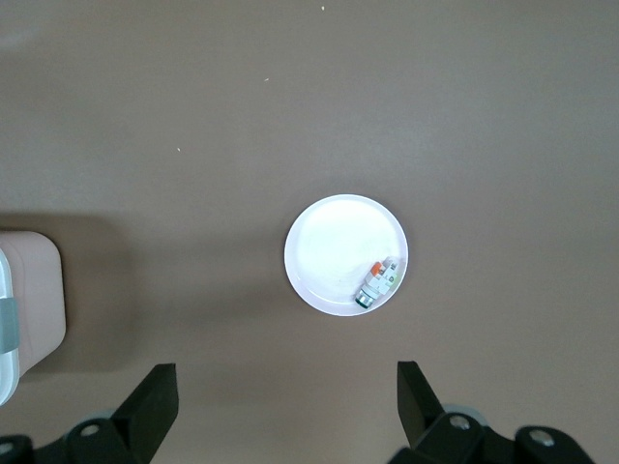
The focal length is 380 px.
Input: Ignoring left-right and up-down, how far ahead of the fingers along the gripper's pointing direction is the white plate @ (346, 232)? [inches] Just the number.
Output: 16.1
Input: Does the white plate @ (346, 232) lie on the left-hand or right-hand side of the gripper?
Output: right
